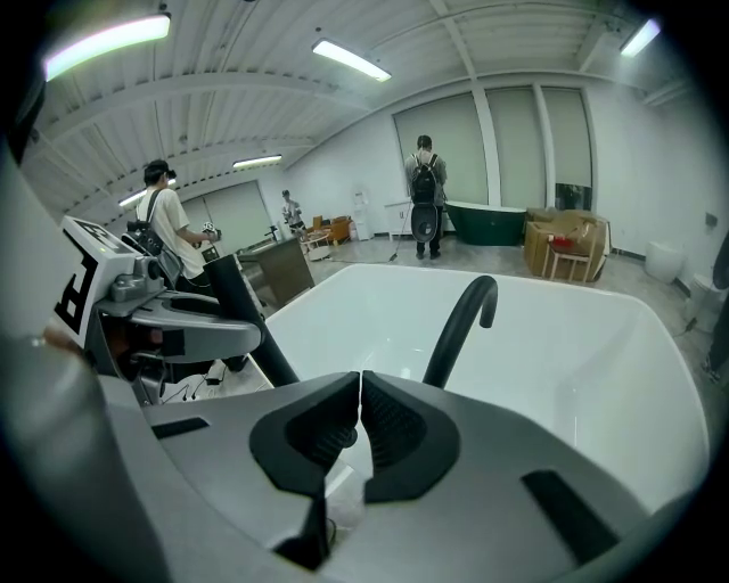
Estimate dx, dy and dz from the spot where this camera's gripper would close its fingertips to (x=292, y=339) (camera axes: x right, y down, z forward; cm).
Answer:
(-31.1, 18.5, 60.7)

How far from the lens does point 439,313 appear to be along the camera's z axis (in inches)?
29.92

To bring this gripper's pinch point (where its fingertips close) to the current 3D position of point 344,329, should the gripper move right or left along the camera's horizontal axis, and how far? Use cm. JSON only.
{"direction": "left", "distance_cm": 9.5}

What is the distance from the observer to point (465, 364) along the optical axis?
0.732m

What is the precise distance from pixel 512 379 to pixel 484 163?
314.6 centimetres

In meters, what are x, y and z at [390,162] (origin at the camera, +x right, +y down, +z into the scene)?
(0.530, -2.480, 2.952)

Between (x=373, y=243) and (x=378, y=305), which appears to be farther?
(x=373, y=243)

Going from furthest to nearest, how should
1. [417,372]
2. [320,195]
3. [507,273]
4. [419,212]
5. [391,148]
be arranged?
[320,195], [391,148], [419,212], [507,273], [417,372]

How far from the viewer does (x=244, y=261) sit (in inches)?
64.66

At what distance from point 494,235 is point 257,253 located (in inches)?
116.20

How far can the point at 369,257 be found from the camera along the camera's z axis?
2836 mm

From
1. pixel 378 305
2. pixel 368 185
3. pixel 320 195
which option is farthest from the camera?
pixel 320 195

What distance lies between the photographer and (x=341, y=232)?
13.556ft

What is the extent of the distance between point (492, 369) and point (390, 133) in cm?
387.2

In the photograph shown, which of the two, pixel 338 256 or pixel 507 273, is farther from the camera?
pixel 338 256

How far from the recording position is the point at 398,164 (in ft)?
9.514

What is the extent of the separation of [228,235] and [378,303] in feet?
17.403

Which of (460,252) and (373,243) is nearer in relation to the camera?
(460,252)

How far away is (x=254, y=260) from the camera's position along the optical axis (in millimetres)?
1406

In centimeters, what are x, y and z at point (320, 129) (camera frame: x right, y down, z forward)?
(-97.3, -358.3, 301.4)

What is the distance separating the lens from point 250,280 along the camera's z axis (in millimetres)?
1846

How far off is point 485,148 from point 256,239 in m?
5.982

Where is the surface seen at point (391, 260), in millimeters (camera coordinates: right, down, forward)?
(417, -399, 2531)

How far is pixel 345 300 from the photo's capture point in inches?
36.72

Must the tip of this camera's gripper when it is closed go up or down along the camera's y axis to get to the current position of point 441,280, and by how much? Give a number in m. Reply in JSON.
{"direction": "up", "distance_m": 0.079}

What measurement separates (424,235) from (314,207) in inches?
151.49

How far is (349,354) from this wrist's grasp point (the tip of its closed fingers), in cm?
86.4
